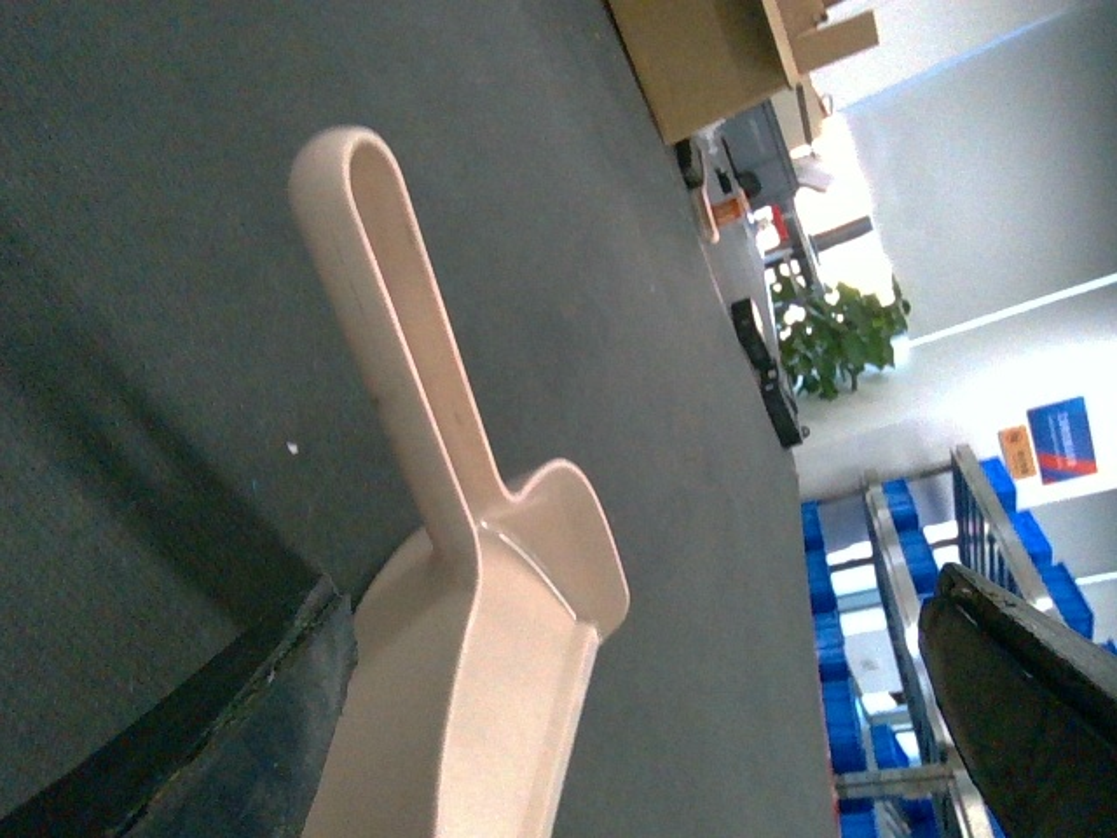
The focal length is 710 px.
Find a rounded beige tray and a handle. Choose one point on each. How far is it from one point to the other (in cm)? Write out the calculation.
Rounded beige tray: at (513, 576), depth ≈ 34.5 cm
Handle: at (351, 199), depth ≈ 15.5 cm
Difference across the image ≈ 12.3 cm
Depth difference = 34.5 − 15.5 = 19.0 cm
Distance = √(difference across the image² + depth difference²) = √(12.3² + 19.0²) = 22.6 cm
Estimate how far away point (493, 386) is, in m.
0.408
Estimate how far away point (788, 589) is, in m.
1.041
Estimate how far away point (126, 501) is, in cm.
19.1
